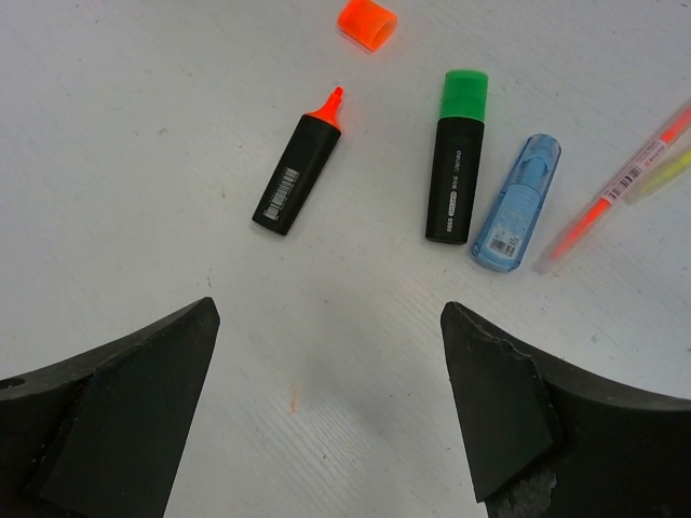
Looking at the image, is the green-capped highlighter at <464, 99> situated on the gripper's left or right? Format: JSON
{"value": "right"}
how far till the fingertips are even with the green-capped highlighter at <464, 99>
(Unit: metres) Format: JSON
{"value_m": 0.151}
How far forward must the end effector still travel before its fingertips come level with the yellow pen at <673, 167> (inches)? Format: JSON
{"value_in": 4.4}
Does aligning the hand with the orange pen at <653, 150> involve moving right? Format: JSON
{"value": true}
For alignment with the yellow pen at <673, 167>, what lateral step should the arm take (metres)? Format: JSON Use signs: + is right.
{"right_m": 0.190}
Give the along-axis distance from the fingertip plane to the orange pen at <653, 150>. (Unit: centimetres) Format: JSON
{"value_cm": 11.9}
